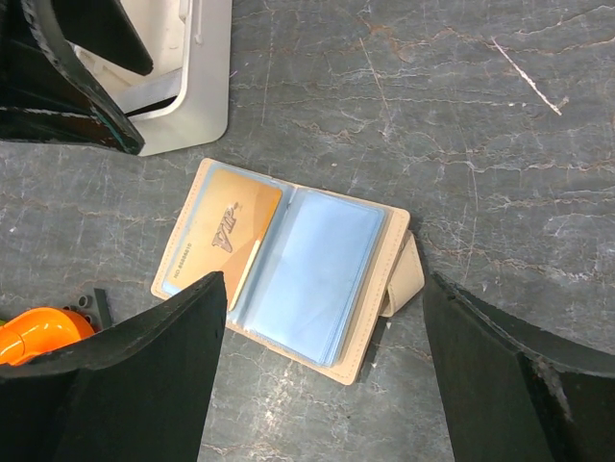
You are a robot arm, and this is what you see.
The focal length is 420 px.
How much reach is still needed along the approach axis to get level with the beige card holder near <394, 276> (mm)?
46 mm
Is the beige card holder near <394, 276> right of the gripper or left of it?
right
Tell me the along-axis distance from the gripper's tips to the gold card near <235, 206>. (Unit: mm)
108 mm
Need to know: does aligning with the gold card near <235, 206> require a leftward move of the jaws? Return a boolean.
true
